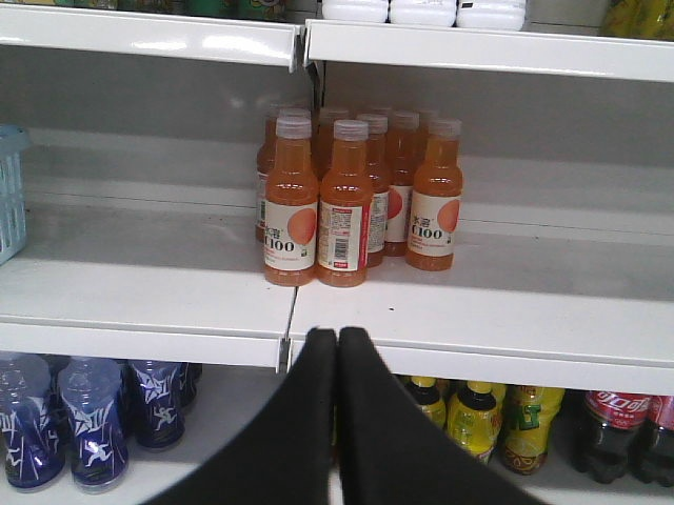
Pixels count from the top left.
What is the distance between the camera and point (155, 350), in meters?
0.531 m
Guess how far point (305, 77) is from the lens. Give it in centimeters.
77.3 cm
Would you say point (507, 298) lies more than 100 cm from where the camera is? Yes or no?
no
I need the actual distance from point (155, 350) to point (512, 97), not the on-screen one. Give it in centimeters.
59.8 cm
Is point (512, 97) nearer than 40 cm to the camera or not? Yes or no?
no
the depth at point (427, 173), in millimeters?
663 mm
